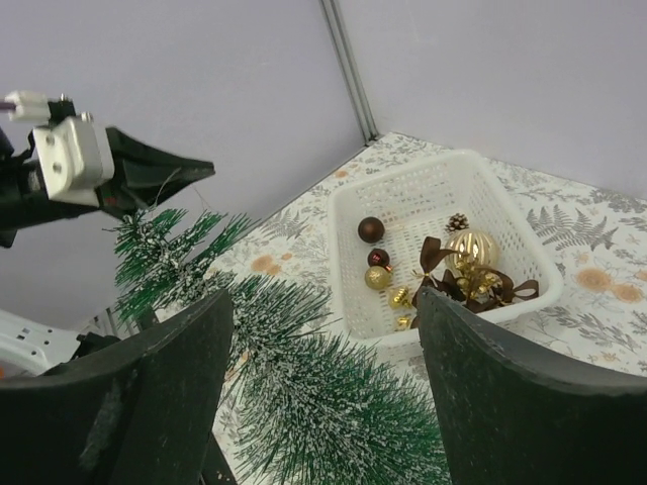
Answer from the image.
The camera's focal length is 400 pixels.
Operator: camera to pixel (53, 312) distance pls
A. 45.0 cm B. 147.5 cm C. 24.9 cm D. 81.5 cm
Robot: D
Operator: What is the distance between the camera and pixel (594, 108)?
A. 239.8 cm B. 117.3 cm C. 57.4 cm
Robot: C
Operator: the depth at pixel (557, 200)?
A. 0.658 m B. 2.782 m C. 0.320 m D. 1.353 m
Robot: A
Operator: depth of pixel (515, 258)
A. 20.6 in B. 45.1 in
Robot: A
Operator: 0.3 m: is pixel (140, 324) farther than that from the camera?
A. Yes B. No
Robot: A
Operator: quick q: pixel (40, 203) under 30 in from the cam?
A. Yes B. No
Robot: A
